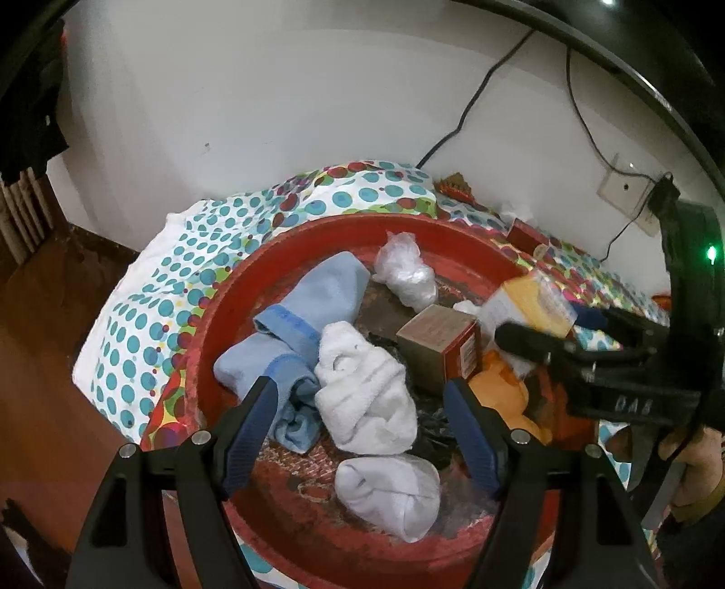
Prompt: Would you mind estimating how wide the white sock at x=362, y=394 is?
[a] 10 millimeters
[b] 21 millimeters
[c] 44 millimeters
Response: c

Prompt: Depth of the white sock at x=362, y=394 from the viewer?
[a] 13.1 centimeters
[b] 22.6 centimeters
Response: a

